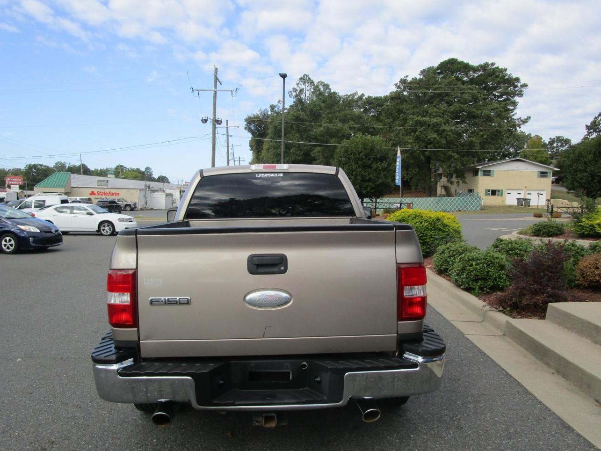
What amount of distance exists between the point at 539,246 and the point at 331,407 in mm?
5790

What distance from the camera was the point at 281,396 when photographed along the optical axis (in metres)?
2.62

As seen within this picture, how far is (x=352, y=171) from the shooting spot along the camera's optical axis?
37.8 meters

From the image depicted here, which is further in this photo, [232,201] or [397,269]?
[232,201]

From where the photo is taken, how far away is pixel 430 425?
11.1ft

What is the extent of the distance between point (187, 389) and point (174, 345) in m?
0.26

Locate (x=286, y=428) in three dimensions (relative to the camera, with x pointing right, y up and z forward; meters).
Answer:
(-0.10, -1.47, 3.33)

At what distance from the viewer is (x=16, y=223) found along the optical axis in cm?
1332

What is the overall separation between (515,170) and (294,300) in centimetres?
5851

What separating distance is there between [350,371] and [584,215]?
1282 cm

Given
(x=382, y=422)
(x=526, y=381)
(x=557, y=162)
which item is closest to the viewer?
(x=382, y=422)

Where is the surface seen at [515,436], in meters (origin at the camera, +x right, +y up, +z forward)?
(1.49, -1.46, 3.21)

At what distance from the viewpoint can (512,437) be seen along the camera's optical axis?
3.21 m

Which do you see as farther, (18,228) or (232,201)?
(18,228)

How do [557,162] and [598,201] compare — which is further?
[557,162]

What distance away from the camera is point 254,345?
264cm

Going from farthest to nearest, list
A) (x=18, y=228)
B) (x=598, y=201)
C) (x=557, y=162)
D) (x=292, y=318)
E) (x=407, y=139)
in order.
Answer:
1. (x=557, y=162)
2. (x=407, y=139)
3. (x=598, y=201)
4. (x=18, y=228)
5. (x=292, y=318)

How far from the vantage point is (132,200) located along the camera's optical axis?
232 feet

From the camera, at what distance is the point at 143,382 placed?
254 centimetres

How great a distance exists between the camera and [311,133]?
2446 inches

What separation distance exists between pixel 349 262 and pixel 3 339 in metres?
4.75

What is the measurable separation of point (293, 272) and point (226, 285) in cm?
39

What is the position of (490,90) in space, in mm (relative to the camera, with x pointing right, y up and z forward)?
(23020, 16260, 57006)
